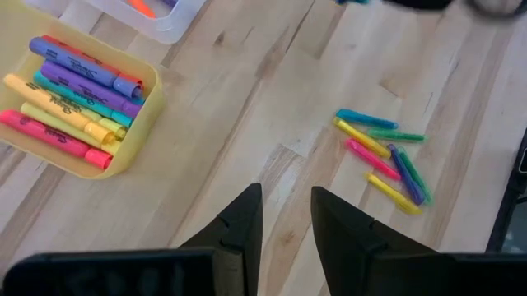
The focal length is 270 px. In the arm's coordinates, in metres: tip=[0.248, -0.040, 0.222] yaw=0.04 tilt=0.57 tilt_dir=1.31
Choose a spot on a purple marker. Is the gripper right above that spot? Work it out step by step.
Purple marker: pixel (86, 68)
Where the gripper would land: (240, 200)
Error right in the picture ≈ -0.172 m
Error up in the picture ≈ 0.139 m
Picture right, in the arm's axes = (cos(yaw), sin(yaw)) = (cos(0.04), sin(0.04)) = (0.999, 0.040)
Picture up, in the arm's axes = (-sin(yaw), cos(yaw)) = (-0.040, 0.999)
Move = error right × picture right + error up × picture up = -0.172 × (0.999, 0.040) + 0.139 × (-0.040, 0.999) = (-0.177, 0.132) m
New position = tip + move = (0.248, -0.040) + (-0.177, 0.132) = (0.071, 0.092) m
Distance to move = √((-0.177)² + 0.132²) = 0.221 m
Lined up (within 0.02 m)? 0.221 ≥ 0.02, so no
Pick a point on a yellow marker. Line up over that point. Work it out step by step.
Yellow marker: pixel (363, 139)
Where the gripper would land: (240, 200)
Error right in the picture ≈ 0.156 m
Error up in the picture ≈ 0.079 m
Picture right, in the arm's axes = (cos(yaw), sin(yaw)) = (cos(0.04), sin(0.04)) = (0.999, 0.040)
Picture up, in the arm's axes = (-sin(yaw), cos(yaw)) = (-0.040, 0.999)
Move = error right × picture right + error up × picture up = 0.156 × (0.999, 0.040) + 0.079 × (-0.040, 0.999) = (0.153, 0.085) m
New position = tip + move = (0.248, -0.040) + (0.153, 0.085) = (0.401, 0.045) m
Distance to move = √(0.153² + 0.085²) = 0.175 m
Lined up before the move (within 0.02 m)? 0.175 ≥ 0.02, so no
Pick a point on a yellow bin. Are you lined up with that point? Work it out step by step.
Yellow bin: pixel (26, 24)
Where the gripper would land: (240, 200)
Error right in the picture ≈ -0.238 m
Error up in the picture ≈ 0.188 m
Picture right, in the arm's axes = (cos(yaw), sin(yaw)) = (cos(0.04), sin(0.04)) = (0.999, 0.040)
Picture up, in the arm's axes = (-sin(yaw), cos(yaw)) = (-0.040, 0.999)
Move = error right × picture right + error up × picture up = -0.238 × (0.999, 0.040) + 0.188 × (-0.040, 0.999) = (-0.245, 0.178) m
New position = tip + move = (0.248, -0.040) + (-0.245, 0.178) = (0.003, 0.138) m
Distance to move = √((-0.245)² + 0.178²) = 0.303 m
Lined up (within 0.02 m)? 0.303 ≥ 0.02, so no
